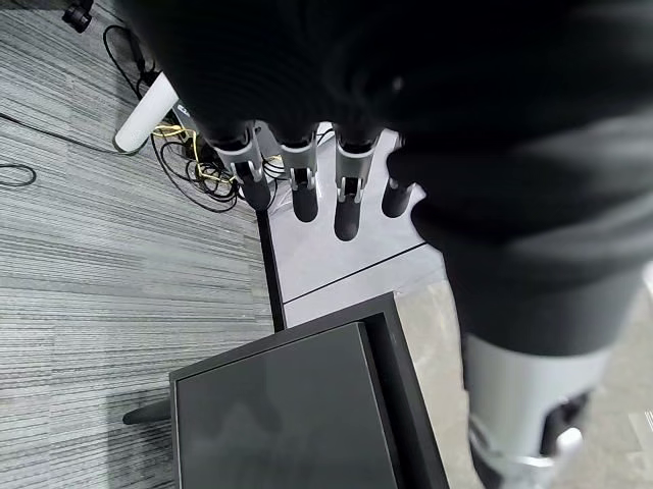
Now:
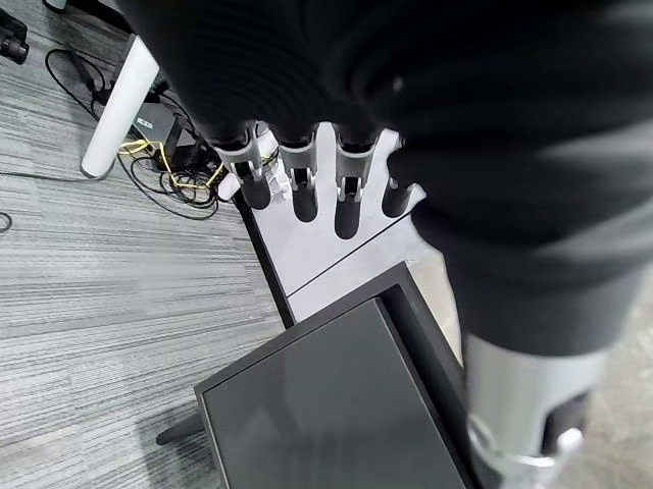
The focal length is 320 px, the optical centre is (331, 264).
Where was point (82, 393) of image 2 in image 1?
[62, 356]
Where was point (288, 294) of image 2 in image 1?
[285, 301]
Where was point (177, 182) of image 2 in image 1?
[201, 172]
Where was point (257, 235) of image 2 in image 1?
[267, 237]
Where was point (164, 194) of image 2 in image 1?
[187, 180]
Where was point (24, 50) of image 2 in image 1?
[86, 20]
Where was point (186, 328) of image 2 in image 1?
[177, 313]
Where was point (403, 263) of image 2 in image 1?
[391, 293]
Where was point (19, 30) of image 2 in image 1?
[86, 1]
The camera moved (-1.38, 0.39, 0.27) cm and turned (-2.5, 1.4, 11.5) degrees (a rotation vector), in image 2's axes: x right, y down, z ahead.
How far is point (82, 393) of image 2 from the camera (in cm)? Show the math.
Same point in image 1: (62, 356)
Lens distortion: small
With the camera's turn undone = (62, 356) rotated by (2.5, -1.4, -11.5) degrees = (75, 395)
Parallax in x = 75 - 82 = -7 px, too small to triangulate
Depth by eye ~ 56.1 cm
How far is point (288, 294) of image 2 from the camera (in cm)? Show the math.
Same point in image 1: (285, 301)
Lens distortion: small
With the camera's turn undone = (285, 301) rotated by (2.5, -1.4, -11.5) degrees = (284, 296)
Parallax in x = 284 - 288 = -4 px, too small to triangulate
Depth by eye ~ 97.6 cm
